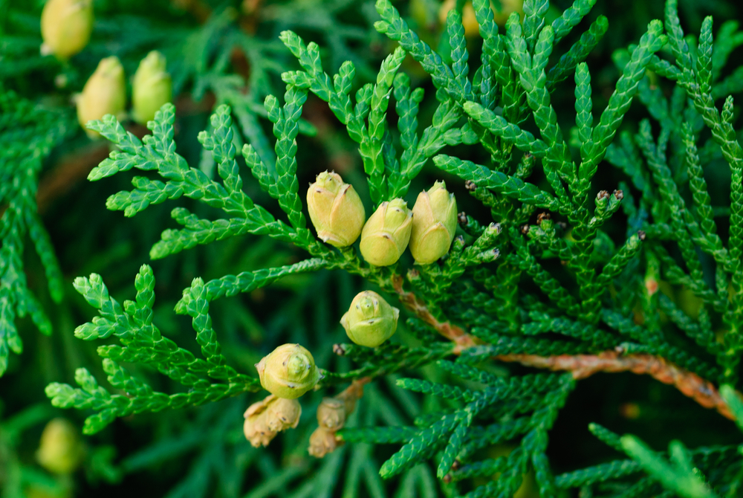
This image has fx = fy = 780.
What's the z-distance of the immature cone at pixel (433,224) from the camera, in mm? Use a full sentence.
In camera coordinates, the immature cone at pixel (433,224) has a depth of 97 mm.
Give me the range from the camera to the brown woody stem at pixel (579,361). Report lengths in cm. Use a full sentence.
Looking through the camera, the brown woody stem at pixel (579,361) is about 11.5 cm away.
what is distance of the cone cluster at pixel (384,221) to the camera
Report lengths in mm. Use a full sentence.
Relative to the camera, the cone cluster at pixel (384,221) sits at a depth of 95 mm.
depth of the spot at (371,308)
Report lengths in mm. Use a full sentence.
Looking through the camera, the spot at (371,308) is about 96 mm away.
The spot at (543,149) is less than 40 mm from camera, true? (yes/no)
No
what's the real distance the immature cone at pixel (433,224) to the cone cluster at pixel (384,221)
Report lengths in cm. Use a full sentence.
A string stretched from the immature cone at pixel (433,224) to the cone cluster at pixel (384,221) would measure 0.6 cm.
